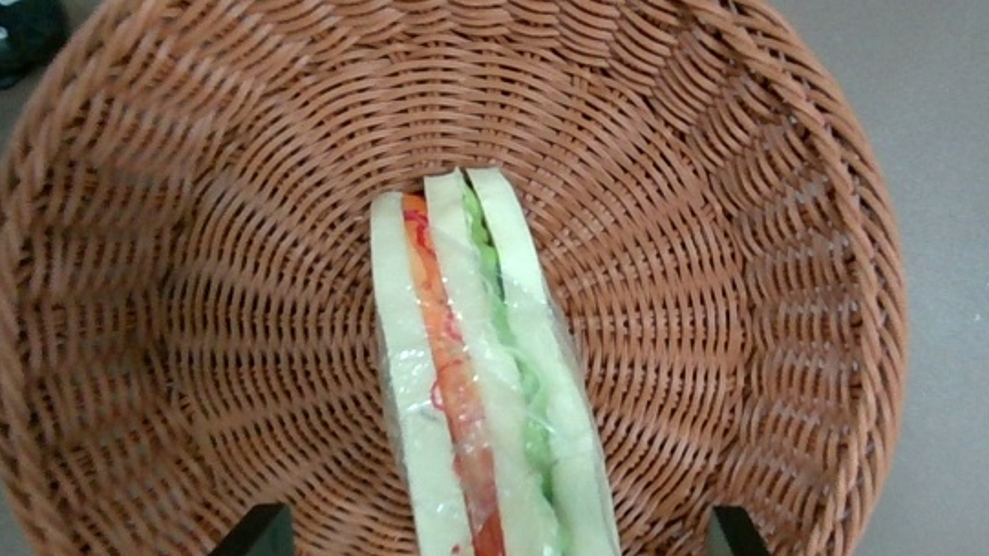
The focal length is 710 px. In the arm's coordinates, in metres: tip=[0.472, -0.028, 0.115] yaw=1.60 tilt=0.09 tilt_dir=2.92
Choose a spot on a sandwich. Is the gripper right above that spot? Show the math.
Sandwich: pixel (490, 421)
Where the gripper would land: (506, 517)
Error right in the picture ≈ -0.004 m
Error up in the picture ≈ 0.019 m
Picture right, in the arm's axes = (cos(yaw), sin(yaw)) = (cos(1.60), sin(1.60)) = (-0.029, 1.000)
Picture up, in the arm's axes = (-sin(yaw), cos(yaw)) = (-1.000, -0.029)
Move = error right · picture right + error up · picture up = -0.004 · (-0.029, 1.000) + 0.019 · (-1.000, -0.029) = (-0.019, -0.005) m
New position = tip + move = (0.472, -0.028) + (-0.019, -0.005) = (0.453, -0.033) m
Length of the move = √((-0.019)² + (-0.005)²) = 0.01965 m
Lined up (within 0.02 m)? 0.01965 < 0.02, so yes
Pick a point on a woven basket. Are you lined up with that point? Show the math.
Woven basket: pixel (353, 37)
Where the gripper would land: (506, 517)
Error right in the picture ≈ -0.055 m
Error up in the picture ≈ 0.135 m
Picture right, in the arm's axes = (cos(yaw), sin(yaw)) = (cos(1.60), sin(1.60)) = (-0.029, 1.000)
Picture up, in the arm's axes = (-sin(yaw), cos(yaw)) = (-1.000, -0.029)
Move = error right · picture right + error up · picture up = -0.055 · (-0.029, 1.000) + 0.135 · (-1.000, -0.029) = (-0.133, -0.059) m
New position = tip + move = (0.472, -0.028) + (-0.133, -0.059) = (0.339, -0.087) m
Length of the move = √((-0.133)² + (-0.059)²) = 0.145 m
Lined up (within 0.02 m)? 0.145 ≥ 0.02, so no
